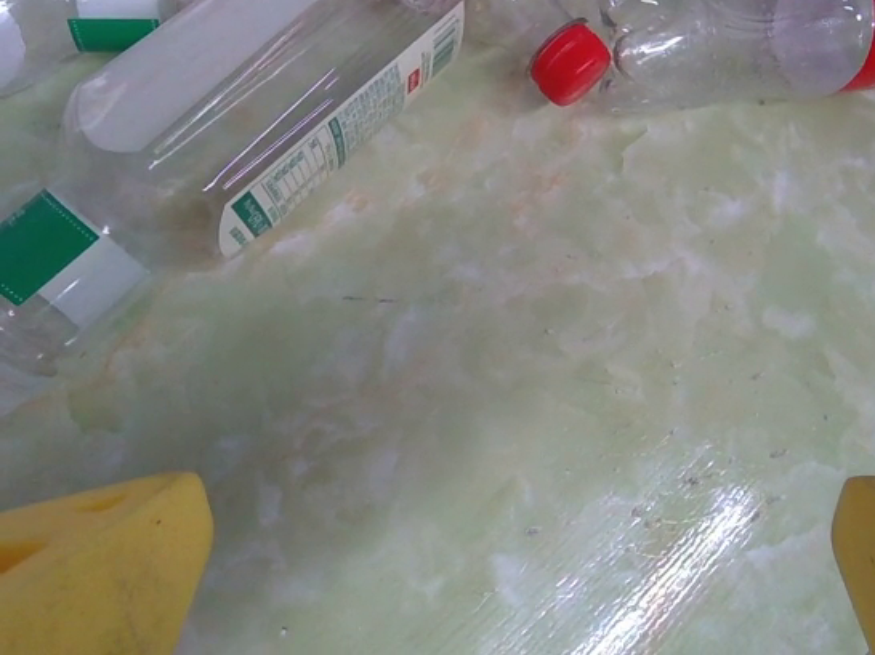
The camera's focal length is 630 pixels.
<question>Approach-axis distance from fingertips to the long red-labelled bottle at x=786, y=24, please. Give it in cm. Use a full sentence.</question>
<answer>Depth-wise, along the approach, the long red-labelled bottle at x=786, y=24 lies in front of the fingers by 21.1 centimetres.</answer>
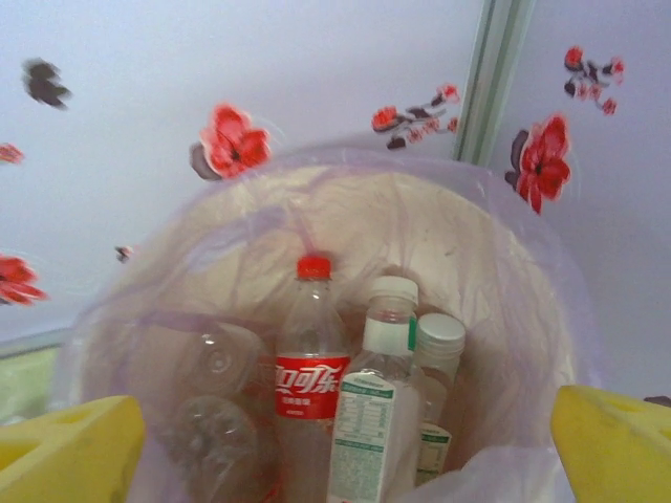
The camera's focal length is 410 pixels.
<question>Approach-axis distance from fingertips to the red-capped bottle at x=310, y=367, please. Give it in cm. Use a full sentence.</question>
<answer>Depth-wise, along the approach, the red-capped bottle at x=310, y=367 lies in front of the fingers by 18.0 centimetres.</answer>
